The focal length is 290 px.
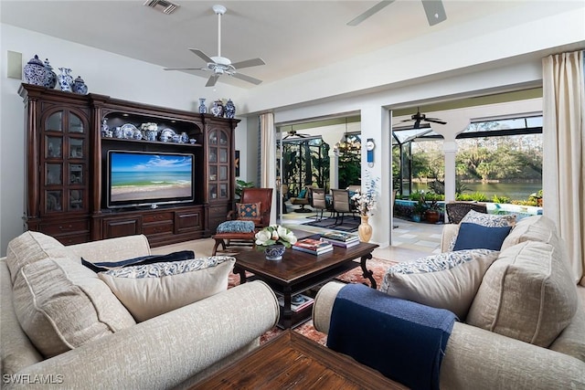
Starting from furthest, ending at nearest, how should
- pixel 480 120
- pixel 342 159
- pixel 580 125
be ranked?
pixel 342 159 → pixel 480 120 → pixel 580 125

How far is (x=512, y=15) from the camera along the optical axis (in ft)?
11.2

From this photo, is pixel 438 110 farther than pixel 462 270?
Yes

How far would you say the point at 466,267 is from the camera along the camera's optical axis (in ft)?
3.89

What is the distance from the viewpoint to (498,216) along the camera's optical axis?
2449 mm

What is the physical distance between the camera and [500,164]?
7.46 m

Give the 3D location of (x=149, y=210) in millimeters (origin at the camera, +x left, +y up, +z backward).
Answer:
(2326, -253, -4699)

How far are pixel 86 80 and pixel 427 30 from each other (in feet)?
16.5

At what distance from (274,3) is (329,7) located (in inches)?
25.2

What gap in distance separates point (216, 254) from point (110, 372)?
11.7 ft

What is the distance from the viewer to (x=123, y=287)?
105cm

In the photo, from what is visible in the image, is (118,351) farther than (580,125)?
No

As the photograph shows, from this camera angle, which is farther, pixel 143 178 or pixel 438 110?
pixel 438 110

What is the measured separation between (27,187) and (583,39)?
649 cm

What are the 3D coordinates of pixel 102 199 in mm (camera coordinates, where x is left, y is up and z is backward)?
(2897, -70, -4414)

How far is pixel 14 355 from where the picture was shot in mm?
743

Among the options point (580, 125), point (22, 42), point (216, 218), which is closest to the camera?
point (580, 125)

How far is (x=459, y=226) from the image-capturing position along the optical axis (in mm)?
2590

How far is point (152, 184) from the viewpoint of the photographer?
4910 millimetres

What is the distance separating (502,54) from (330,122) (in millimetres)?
5775

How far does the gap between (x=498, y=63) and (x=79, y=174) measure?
5712mm

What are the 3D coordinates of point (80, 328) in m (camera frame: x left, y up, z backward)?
(0.60, -0.38, -0.82)

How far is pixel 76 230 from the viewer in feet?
13.2
